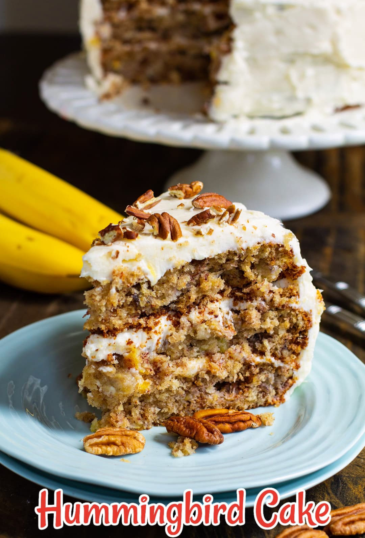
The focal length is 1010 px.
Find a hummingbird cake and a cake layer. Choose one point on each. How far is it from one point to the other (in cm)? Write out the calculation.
Hummingbird cake: at (195, 311), depth ≈ 49.6 cm
Cake layer: at (191, 287), depth ≈ 49.0 cm
Difference in the image plane ≈ 1.2 cm
Depth difference = 49.6 - 49.0 = 0.6 cm
Total distance = sqrt(difference in the image plane^2 + depth difference^2) = sqrt(1.2^2 + 0.6^2) = 1.3 cm
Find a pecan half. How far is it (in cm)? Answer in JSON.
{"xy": [229, 419], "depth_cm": 48.6}
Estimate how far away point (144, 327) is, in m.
0.487
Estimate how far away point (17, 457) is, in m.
0.438
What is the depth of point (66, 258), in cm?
64.5
